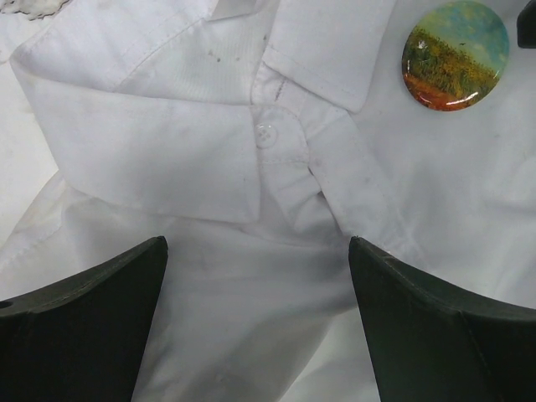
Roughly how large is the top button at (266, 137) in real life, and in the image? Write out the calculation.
Real span ≈ 1.1 cm
Edges: (266, 124), (266, 147)
Span in the image = 147 - 124 = 23 px
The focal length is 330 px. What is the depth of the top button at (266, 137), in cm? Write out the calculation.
Depth = focal length * real span / span in the image = 330 * 1.1 / 23 = 15.8 cm
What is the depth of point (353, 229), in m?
0.157
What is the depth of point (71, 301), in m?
0.080
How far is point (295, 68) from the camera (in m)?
0.146
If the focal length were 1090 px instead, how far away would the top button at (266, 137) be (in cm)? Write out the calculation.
Depth = focal length * real span / span in the image = 1090 * 1.1 / 23 = 52.1 cm
